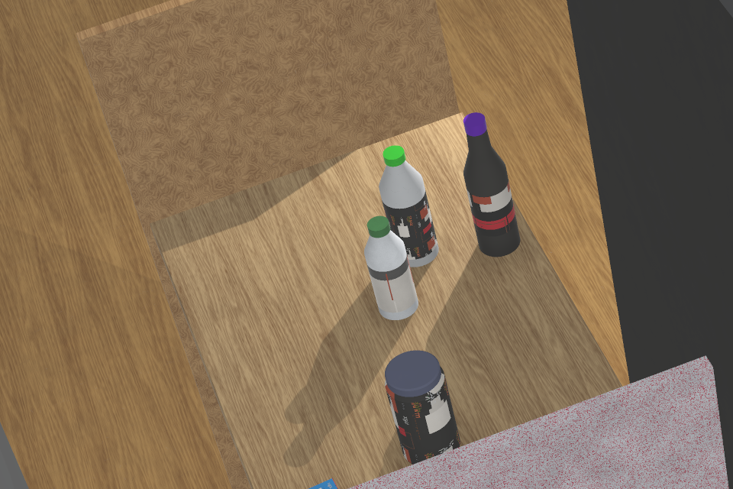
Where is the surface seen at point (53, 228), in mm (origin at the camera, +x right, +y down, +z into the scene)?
(-670, -33, 5042)

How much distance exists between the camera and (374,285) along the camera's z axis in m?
3.26

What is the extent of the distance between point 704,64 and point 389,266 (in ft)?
1.80

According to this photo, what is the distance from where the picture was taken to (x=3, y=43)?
5573 mm

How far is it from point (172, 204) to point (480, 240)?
1.786 feet

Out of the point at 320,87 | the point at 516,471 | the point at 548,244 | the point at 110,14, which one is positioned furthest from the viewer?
the point at 110,14

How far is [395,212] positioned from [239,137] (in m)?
0.39

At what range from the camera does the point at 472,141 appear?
3224mm

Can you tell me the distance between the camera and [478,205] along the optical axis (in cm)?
328.5

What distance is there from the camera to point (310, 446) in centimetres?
314.6

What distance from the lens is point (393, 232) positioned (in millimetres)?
3332

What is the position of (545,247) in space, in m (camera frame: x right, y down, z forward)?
(0.357, 0.007, 4.710)

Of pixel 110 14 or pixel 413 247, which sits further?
pixel 110 14

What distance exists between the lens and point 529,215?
188.49 inches

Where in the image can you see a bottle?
(489,192)

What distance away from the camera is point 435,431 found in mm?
3028

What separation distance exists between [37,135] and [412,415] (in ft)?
8.08

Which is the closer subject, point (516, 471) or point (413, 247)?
point (516, 471)
